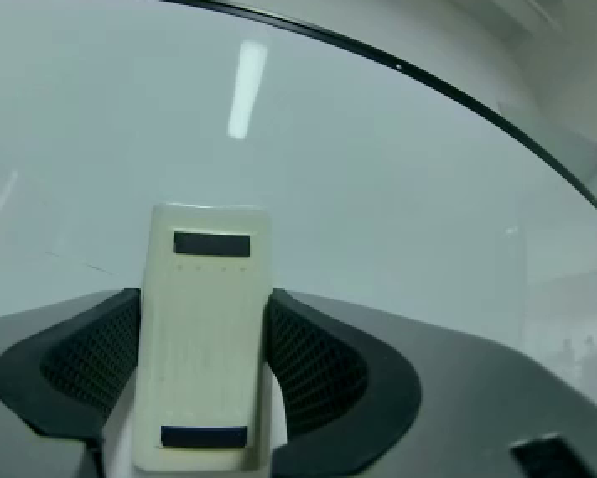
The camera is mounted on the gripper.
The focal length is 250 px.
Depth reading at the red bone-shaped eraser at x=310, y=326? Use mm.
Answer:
I can't find the red bone-shaped eraser in this picture.
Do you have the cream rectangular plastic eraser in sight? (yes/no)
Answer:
Yes.
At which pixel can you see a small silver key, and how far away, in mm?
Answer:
No small silver key in view, so I can't say.
